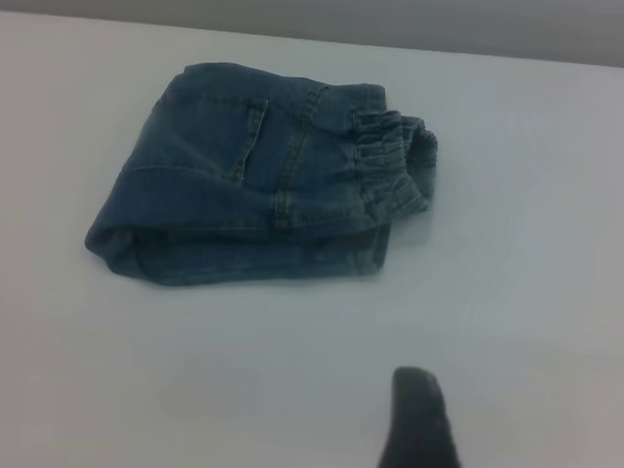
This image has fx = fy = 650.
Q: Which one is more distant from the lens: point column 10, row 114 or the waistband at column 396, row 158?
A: point column 10, row 114
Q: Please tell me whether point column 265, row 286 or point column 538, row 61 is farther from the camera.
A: point column 538, row 61
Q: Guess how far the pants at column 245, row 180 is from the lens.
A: 55.1 cm
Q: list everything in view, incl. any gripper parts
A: folded denim pants, white table, dark gripper finger
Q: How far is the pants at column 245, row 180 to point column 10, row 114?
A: 28.1 cm
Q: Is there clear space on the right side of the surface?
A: Yes, the right side of the surface is empty.
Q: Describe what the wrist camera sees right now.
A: A folded dark blue denim garment lies on a plain white table, toward the upper left, with its gathered elastic waistband facing right. The rest of the tabletop is clear. A blurry dark gripper finger pokes in at the bottom edge.
